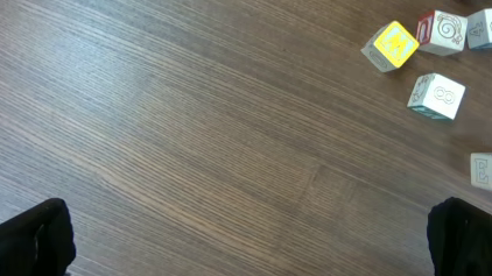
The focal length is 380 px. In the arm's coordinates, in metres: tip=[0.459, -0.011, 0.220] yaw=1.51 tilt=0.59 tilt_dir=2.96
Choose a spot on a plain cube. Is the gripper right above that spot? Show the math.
Plain cube: pixel (441, 26)
Spot straight below the gripper: (232, 159)
Error right in the picture ≈ 0.173 m
Error up in the picture ≈ 0.114 m
Picture right, in the arm's axes = (cos(yaw), sin(yaw)) = (cos(1.51), sin(1.51)) = (0.061, 0.998)
Picture up, in the arm's axes = (-sin(yaw), cos(yaw)) = (-0.998, 0.061)
Move = error right × picture right + error up × picture up = 0.173 × (0.061, 0.998) + 0.114 × (-0.998, 0.061) = (-0.103, 0.180) m
New position = tip + move = (0.459, -0.011) + (-0.103, 0.180) = (0.356, 0.169) m
Distance to move = √((-0.103)² + 0.180²) = 0.207 m
Lined up (within 0.02 m)? 0.207 ≥ 0.02, so no
